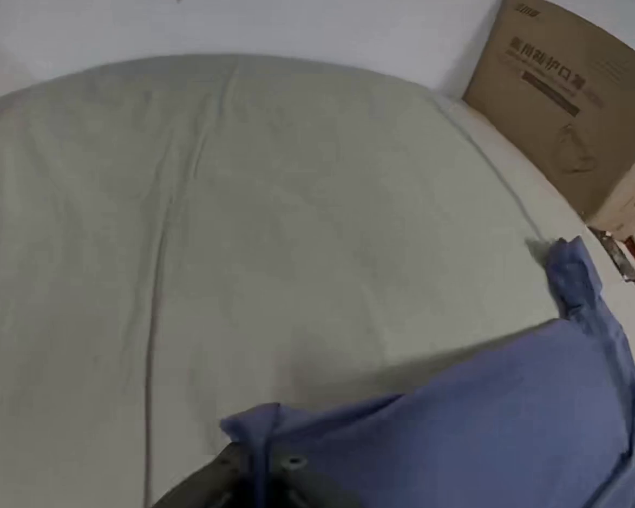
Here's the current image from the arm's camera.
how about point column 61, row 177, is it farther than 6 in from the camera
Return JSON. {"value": true}
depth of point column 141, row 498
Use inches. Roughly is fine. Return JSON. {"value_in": 4}
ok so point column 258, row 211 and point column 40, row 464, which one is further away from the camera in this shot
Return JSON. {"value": "point column 258, row 211"}
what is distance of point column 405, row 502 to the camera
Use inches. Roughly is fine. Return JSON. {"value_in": 6}
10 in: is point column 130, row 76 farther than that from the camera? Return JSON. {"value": true}
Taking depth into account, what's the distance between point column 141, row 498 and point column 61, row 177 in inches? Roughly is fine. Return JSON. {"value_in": 12}
